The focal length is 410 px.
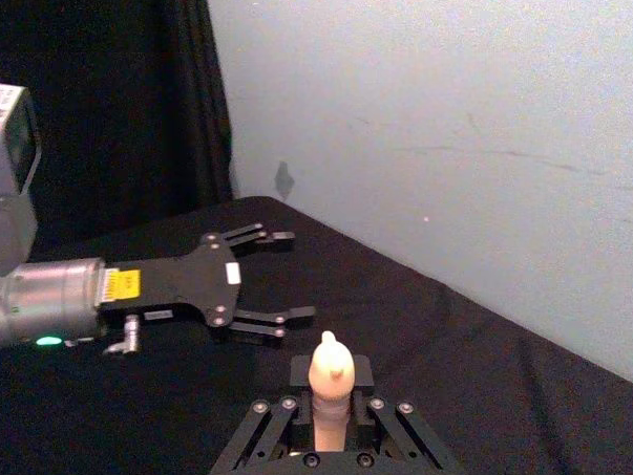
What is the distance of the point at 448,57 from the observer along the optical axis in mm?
421

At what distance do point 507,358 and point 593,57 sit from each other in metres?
0.268

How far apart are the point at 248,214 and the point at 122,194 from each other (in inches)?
12.12

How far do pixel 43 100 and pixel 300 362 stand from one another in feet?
2.636

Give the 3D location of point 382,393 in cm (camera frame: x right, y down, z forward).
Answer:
(5.8, 13.7, 36.3)

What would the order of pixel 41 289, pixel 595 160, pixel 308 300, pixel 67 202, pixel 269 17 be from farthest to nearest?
pixel 67 202 → pixel 269 17 → pixel 308 300 → pixel 595 160 → pixel 41 289

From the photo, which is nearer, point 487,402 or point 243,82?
point 487,402

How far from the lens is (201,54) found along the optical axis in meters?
0.805

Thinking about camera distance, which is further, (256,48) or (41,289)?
(256,48)

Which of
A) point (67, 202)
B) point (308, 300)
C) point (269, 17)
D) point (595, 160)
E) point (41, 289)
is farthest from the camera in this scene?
point (67, 202)

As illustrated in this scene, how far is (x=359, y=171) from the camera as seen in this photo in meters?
0.585

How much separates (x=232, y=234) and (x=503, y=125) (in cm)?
27.6

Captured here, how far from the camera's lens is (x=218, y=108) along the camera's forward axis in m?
0.851

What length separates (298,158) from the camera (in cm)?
70.1

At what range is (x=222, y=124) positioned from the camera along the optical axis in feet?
2.838

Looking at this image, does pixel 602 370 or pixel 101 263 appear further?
pixel 602 370

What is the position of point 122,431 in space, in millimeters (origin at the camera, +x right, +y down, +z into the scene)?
(-159, 159, 333)

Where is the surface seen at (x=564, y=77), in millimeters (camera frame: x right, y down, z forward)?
(205, -133, 342)

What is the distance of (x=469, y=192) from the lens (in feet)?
1.474

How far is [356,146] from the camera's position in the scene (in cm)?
57.6

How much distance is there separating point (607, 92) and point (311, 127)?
15.94 inches

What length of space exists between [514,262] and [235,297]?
0.298 meters

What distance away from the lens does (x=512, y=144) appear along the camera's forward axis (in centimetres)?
39.5
